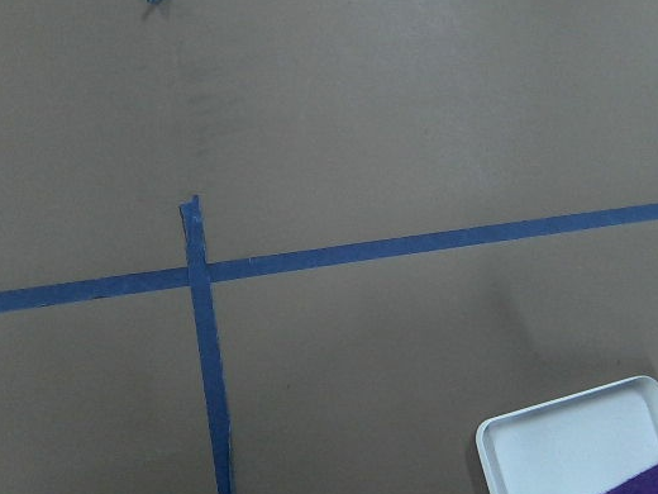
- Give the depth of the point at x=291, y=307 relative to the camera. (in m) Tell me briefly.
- The distance between the lens and the point at x=291, y=307 is 0.295 m.
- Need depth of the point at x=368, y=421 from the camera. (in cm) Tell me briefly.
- The point at x=368, y=421 is at a depth of 28.4 cm.
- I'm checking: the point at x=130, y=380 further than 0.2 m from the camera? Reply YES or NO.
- YES
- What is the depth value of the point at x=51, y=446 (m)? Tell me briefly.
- Seen from the camera, the point at x=51, y=446 lies at a depth of 0.263 m.
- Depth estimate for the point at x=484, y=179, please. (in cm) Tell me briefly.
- The camera sees the point at x=484, y=179 at a depth of 33.0 cm.
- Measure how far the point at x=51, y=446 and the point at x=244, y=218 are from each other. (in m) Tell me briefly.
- Going straight from the point at x=51, y=446 to the point at x=244, y=218 covers 0.137 m.
